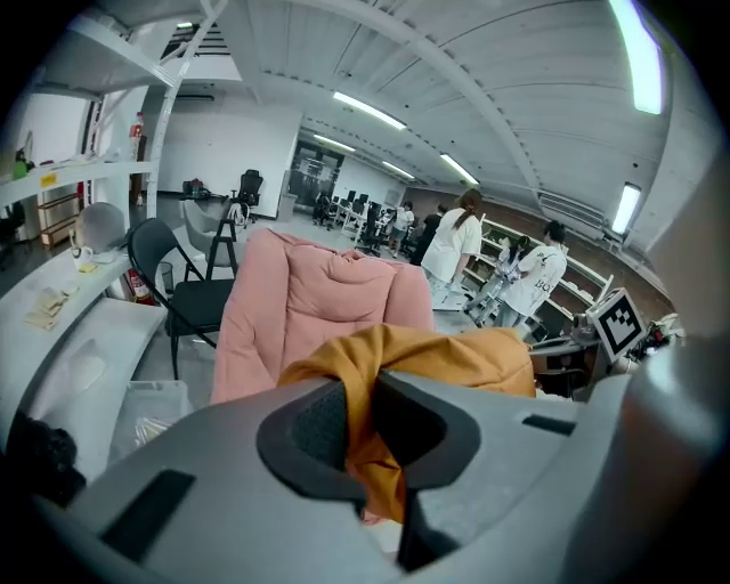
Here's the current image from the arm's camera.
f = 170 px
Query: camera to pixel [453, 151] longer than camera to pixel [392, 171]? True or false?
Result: false
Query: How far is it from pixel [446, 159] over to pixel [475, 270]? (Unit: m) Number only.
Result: 2.60
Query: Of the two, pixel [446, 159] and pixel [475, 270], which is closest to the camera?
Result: pixel [446, 159]
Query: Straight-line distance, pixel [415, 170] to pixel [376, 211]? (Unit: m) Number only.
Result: 2.86
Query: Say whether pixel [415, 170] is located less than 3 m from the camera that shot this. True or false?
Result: false
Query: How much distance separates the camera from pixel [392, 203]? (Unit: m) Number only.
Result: 5.20
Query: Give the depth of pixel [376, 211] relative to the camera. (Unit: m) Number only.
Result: 3.45
